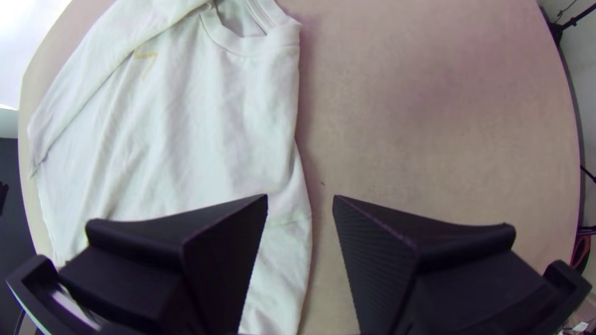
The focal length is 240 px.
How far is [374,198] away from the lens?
16.5 cm

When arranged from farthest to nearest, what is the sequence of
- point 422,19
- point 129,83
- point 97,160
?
point 97,160 → point 129,83 → point 422,19

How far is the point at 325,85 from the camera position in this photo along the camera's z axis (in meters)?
0.16

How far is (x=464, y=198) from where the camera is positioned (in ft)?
0.50

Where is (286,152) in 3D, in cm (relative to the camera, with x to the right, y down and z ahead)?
(-0.8, -1.1, 17.1)

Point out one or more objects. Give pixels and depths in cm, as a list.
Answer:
- t-shirt (176, 132): 18.7 cm

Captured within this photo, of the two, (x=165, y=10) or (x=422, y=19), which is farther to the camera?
(x=165, y=10)

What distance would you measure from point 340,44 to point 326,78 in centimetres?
3.0

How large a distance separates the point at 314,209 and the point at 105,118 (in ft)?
0.81

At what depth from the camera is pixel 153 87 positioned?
18.2 centimetres

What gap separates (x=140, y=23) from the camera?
173 millimetres

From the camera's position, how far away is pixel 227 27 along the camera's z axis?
0.17 metres

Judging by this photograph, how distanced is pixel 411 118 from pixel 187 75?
18.6 centimetres

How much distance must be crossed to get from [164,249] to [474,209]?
19.9cm

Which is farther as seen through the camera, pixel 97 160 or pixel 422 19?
pixel 97 160

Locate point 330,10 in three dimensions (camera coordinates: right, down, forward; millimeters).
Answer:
(26, -123, 156)

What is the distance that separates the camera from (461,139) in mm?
148

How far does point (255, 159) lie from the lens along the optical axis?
17.5cm
